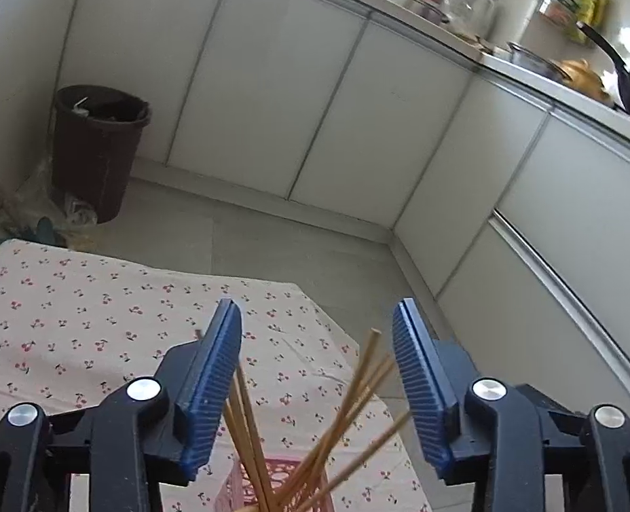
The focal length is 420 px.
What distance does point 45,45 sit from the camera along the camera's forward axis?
780mm

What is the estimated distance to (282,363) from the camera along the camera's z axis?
53.2 cm

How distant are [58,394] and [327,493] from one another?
0.282m

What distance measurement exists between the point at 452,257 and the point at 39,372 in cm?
105.8

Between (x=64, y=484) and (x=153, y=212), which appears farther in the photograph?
(x=153, y=212)

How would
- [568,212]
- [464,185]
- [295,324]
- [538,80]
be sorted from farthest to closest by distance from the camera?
[464,185], [538,80], [568,212], [295,324]

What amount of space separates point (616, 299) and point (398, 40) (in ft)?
2.967

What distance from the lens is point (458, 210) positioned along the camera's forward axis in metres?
1.174

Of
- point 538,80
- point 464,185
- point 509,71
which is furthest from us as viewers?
point 464,185

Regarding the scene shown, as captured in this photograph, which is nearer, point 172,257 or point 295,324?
point 295,324

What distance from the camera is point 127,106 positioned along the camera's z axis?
994 mm

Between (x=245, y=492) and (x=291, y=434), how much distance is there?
16.2cm

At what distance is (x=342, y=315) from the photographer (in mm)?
1126

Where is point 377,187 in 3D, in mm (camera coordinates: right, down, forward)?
(208, -227, 1381)

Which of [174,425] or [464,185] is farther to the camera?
[464,185]

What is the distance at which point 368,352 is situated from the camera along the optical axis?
1.012ft

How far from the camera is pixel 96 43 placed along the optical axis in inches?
36.47

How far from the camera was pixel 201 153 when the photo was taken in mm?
1197

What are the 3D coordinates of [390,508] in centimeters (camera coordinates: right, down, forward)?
(8.3, 29.0, 40.9)

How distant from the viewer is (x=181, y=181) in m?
1.243

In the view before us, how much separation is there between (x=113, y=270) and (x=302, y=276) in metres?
0.713

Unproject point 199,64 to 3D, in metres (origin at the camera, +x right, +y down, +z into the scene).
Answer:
(-0.319, -0.516, 1.031)

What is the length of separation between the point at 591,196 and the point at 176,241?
1025mm
